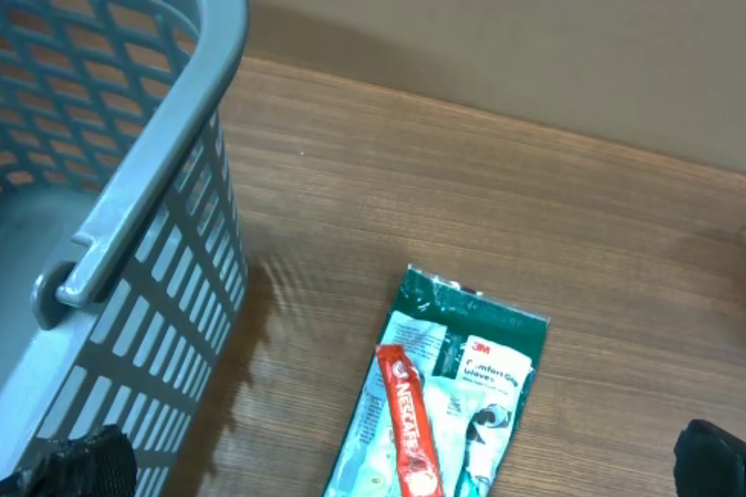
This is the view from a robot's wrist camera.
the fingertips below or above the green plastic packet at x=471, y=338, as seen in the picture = Below.
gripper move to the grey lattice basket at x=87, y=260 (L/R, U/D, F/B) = Left by 4 inches, up by 0 inches and forward by 3 inches.
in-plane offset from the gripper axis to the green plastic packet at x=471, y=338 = Right by 2 inches and down by 7 inches.
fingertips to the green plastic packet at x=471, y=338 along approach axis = 12 inches.
